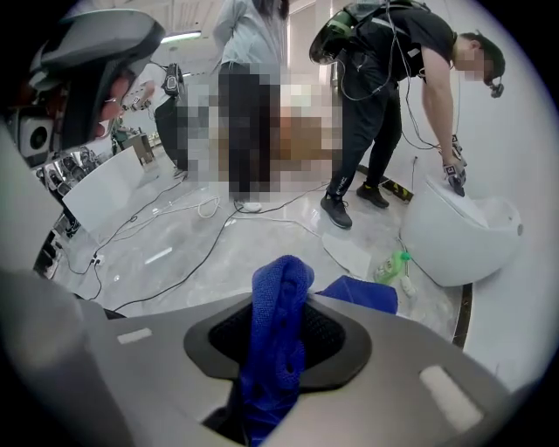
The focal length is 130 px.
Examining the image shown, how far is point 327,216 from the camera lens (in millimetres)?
869

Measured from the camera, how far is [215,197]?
3.353ft

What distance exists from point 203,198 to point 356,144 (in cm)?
115.2

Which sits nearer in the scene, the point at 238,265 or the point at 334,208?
the point at 238,265

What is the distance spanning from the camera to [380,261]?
62.0cm

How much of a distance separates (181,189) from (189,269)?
100.1cm

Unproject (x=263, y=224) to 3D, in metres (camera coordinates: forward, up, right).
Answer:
(0.819, -0.003, -0.101)

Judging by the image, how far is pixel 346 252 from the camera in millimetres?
665

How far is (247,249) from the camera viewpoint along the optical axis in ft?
2.269

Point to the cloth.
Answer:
(279, 301)

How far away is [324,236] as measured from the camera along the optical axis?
0.753m

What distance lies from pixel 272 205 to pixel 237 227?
12.04 inches

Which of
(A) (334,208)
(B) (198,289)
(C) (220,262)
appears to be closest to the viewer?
(B) (198,289)

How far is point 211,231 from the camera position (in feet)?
2.531

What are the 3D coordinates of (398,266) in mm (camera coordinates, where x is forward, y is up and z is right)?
(416, -174, 488)

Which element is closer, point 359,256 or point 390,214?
point 359,256

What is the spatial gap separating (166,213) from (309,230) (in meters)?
1.141

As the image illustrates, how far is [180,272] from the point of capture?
1.892ft
